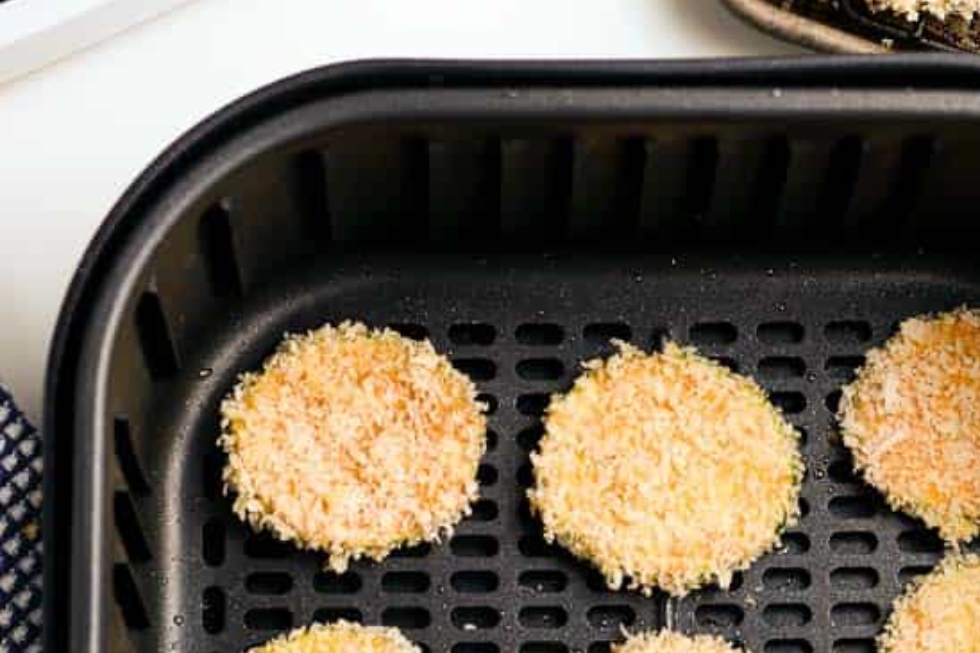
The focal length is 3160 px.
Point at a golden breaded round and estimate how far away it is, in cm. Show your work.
Location: (666, 471)
Edge pixels: (535, 453), (798, 487)
Size in the image = sqrt((798 - 535)^2 + (487 - 453)^2) = 265 px
Physical size: about 5.8 cm
Depth = focal length * physical size / size in the image = 3160 * 5.8 / 265 = 69.2 cm
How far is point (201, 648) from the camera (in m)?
0.685
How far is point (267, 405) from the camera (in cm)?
68.8
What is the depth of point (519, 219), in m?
0.686
